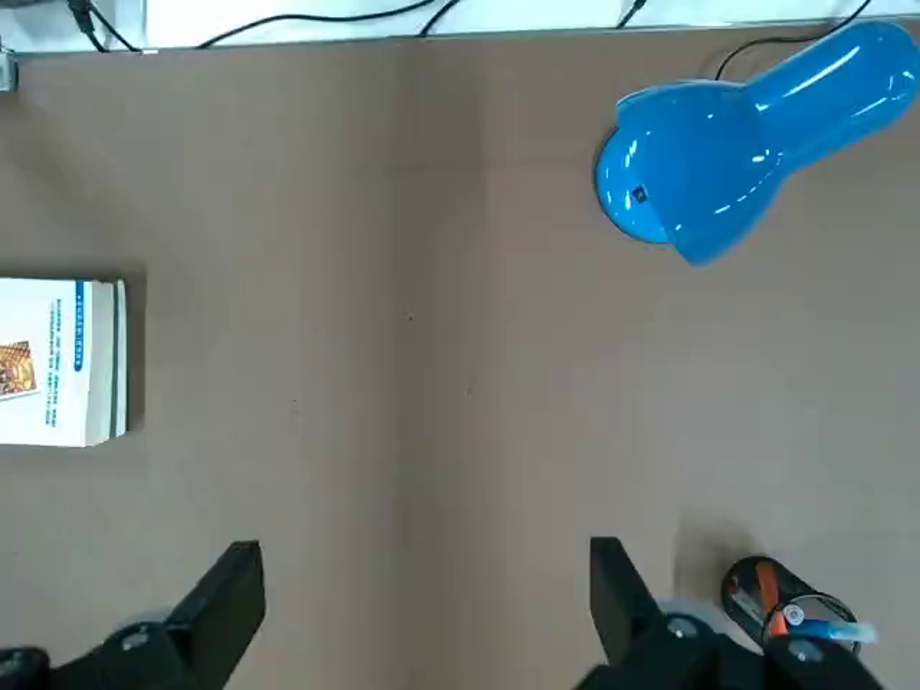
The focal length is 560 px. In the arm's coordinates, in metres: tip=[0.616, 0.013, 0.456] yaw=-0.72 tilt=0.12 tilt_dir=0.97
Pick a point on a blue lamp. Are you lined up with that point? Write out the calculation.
Blue lamp: at (697, 157)
Spot straight below the gripper: (461, 397)
Error right in the picture ~ 0.128 m
Error up in the picture ~ 0.151 m
Picture right, in the arm's axes = (cos(yaw), sin(yaw)) = (cos(-0.72), sin(-0.72)) = (0.752, -0.659)
Picture up, in the arm's axes = (-sin(yaw), cos(yaw)) = (0.659, 0.752)
Move = error right * picture right + error up * picture up = 0.128 * (0.752, -0.659) + 0.151 * (0.659, 0.752) = (0.196, 0.029) m
New position = tip + move = (0.616, 0.013) + (0.196, 0.029) = (0.812, 0.042) m
Length of the move = sqrt(0.196**2 + 0.029**2) = 0.198 m
Lined up (within 0.02 m)? 0.198 >= 0.02, so no
